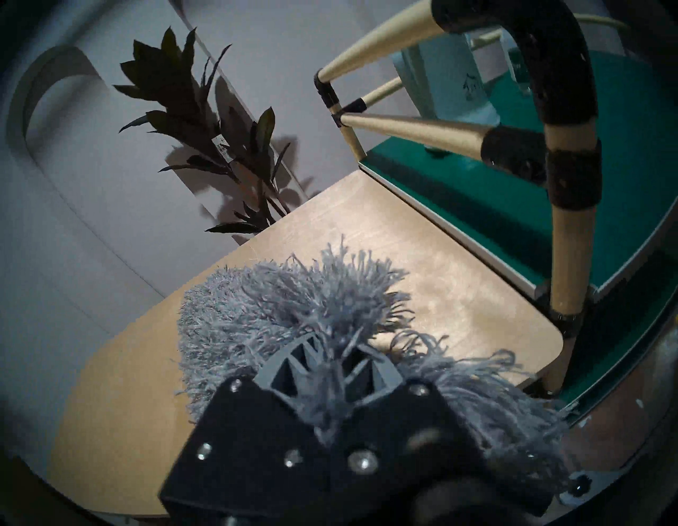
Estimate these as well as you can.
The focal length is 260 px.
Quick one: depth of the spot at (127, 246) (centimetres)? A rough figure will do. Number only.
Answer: 155
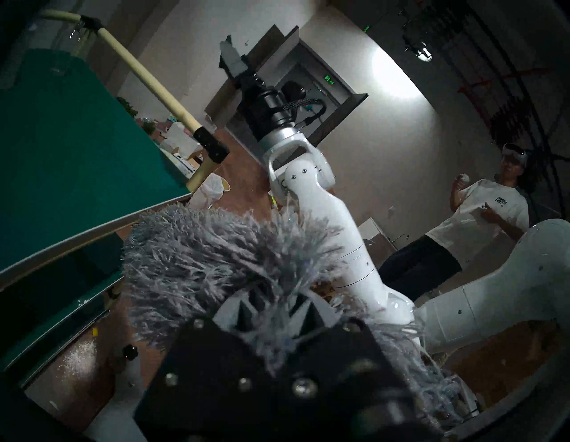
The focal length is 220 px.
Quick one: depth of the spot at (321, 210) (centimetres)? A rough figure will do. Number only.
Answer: 33
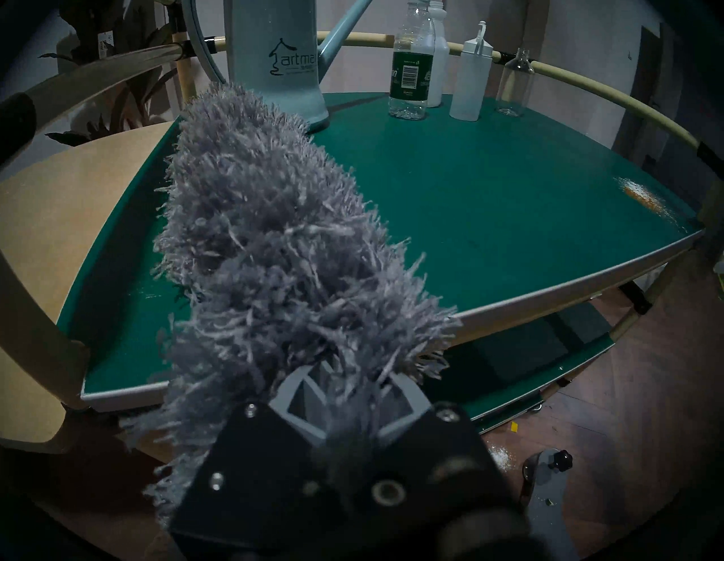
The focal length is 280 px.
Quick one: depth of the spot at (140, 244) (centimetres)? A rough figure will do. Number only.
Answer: 17
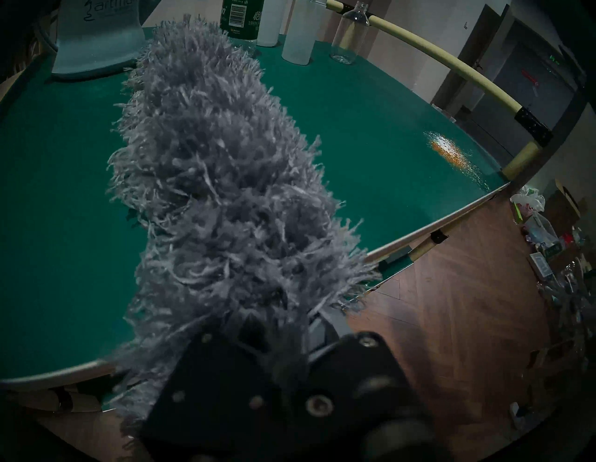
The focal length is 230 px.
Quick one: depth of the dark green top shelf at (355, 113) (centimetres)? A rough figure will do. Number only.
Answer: 31
